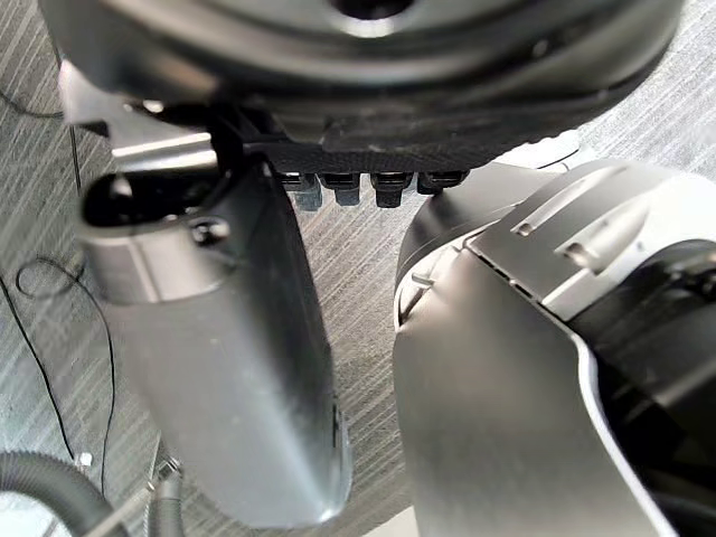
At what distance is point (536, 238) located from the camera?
0.11 metres

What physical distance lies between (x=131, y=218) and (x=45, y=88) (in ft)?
2.80

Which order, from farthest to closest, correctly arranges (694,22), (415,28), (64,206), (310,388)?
(64,206) → (694,22) → (310,388) → (415,28)

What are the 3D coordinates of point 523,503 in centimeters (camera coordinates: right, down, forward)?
(3.5, 5.1, 7.5)

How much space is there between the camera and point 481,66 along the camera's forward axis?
4.5 cm

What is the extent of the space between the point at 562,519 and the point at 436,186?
9.1 cm

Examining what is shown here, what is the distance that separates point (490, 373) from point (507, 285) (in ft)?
0.10

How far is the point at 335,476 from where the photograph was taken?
0.07m

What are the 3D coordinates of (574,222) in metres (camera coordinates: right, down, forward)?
(0.066, -0.016, 0.106)

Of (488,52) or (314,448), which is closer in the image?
(488,52)

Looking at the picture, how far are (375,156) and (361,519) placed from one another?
3.213 ft

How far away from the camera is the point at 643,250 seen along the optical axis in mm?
93

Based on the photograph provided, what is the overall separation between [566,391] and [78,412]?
1061 millimetres

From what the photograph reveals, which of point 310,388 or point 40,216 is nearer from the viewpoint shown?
point 310,388

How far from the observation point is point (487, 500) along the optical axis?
85mm

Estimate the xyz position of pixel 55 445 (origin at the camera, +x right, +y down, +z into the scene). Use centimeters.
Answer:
(-76.4, 42.4, 83.2)

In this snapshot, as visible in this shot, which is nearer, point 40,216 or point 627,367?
point 627,367

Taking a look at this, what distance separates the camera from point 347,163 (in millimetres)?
80

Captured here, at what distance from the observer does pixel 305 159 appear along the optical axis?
76mm

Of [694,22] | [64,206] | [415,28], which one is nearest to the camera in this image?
[415,28]

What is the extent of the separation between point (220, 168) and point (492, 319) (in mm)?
86

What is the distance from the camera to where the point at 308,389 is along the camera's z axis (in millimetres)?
63

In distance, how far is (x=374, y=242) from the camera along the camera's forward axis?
644 mm
